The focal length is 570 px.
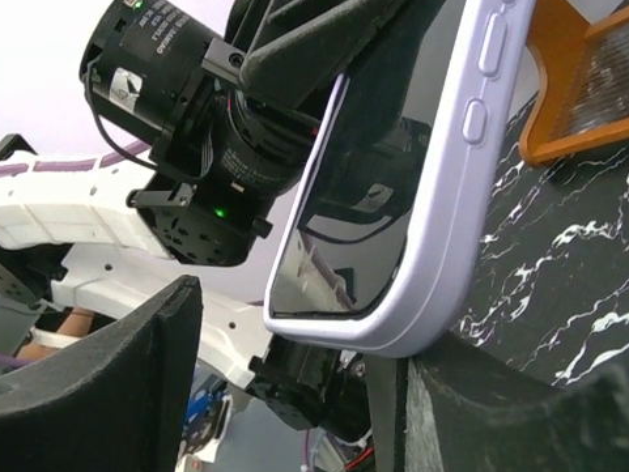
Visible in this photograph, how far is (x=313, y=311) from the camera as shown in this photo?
108 millimetres

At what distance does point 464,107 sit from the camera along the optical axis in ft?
0.284

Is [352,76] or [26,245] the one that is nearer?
[352,76]

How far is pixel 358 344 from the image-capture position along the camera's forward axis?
0.296 feet

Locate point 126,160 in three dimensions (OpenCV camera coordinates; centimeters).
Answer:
(-12.3, -5.0, 36.7)

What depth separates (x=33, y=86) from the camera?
0.700 meters

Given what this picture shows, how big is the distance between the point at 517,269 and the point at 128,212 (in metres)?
0.353

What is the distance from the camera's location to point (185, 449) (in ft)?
3.052

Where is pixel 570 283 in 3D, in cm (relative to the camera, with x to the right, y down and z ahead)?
(20.6, 3.8, 45.9)

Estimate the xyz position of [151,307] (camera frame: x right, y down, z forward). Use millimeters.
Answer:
(-34, 15, 116)

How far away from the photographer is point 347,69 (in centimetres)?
15.5

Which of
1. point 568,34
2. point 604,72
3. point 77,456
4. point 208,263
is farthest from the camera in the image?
point 568,34

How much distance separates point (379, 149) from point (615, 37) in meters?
0.583

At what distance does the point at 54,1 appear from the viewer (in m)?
0.654

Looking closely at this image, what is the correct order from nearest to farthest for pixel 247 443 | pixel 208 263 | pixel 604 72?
pixel 208 263
pixel 604 72
pixel 247 443

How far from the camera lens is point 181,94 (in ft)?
0.845

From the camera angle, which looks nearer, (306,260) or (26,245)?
(306,260)

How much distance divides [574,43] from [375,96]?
0.572 meters

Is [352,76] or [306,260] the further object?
[352,76]

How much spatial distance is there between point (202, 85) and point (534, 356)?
33.4 cm

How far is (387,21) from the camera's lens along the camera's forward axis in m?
0.136

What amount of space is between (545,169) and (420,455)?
55.8 centimetres
